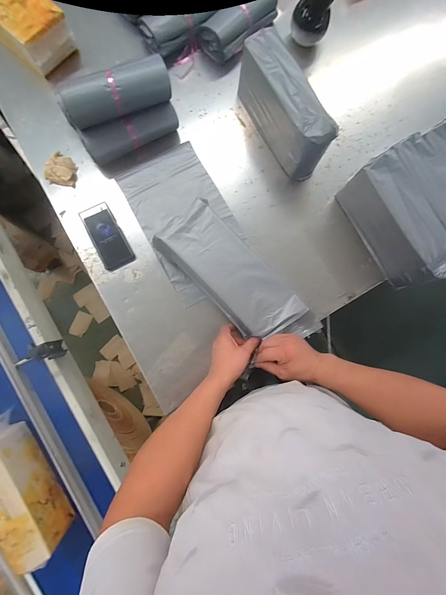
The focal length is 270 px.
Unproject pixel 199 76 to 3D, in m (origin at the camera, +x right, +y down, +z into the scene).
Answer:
(-0.066, -0.634, 0.764)

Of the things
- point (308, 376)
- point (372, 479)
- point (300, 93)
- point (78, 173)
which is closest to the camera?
point (372, 479)

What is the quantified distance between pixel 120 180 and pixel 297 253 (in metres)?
0.50

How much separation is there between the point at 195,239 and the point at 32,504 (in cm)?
76.5

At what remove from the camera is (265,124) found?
71.3 centimetres

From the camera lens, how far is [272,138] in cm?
71.4

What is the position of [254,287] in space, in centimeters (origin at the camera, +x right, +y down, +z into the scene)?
(6.9, -2.1, 58.4)

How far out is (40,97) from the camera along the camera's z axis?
697mm

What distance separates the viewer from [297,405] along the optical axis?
36.8 cm

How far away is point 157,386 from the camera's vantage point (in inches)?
24.86

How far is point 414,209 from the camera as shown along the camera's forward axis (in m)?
0.59

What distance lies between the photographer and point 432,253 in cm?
57.6

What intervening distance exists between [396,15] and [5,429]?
175.7cm

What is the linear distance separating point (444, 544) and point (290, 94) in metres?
0.76

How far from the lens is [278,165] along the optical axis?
727 mm

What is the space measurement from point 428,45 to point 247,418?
1.30 meters

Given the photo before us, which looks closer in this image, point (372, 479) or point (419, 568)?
point (419, 568)

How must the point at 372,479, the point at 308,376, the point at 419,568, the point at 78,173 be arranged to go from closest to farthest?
1. the point at 419,568
2. the point at 372,479
3. the point at 308,376
4. the point at 78,173

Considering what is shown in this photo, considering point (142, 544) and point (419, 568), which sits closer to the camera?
point (419, 568)

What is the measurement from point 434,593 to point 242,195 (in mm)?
719

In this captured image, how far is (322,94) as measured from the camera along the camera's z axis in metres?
0.81

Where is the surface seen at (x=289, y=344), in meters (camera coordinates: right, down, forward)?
(0.132, 0.094, 0.529)

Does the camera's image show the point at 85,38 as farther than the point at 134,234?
Yes
